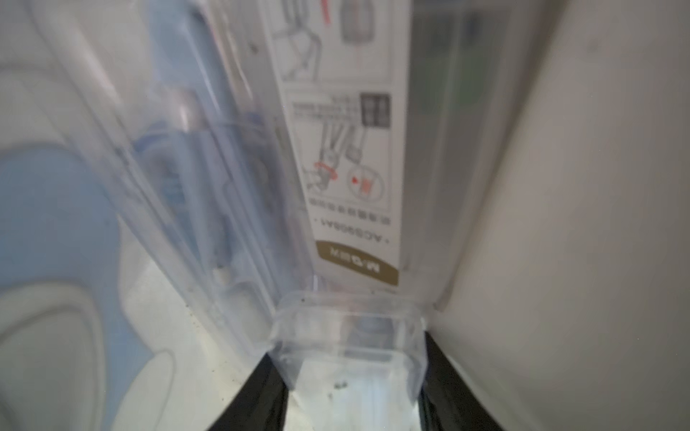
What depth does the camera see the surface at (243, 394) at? 67mm
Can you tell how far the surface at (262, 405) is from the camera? 68mm
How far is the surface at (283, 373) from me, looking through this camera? 84mm
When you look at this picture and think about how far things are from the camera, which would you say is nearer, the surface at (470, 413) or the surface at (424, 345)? the surface at (470, 413)
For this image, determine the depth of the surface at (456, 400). 64mm
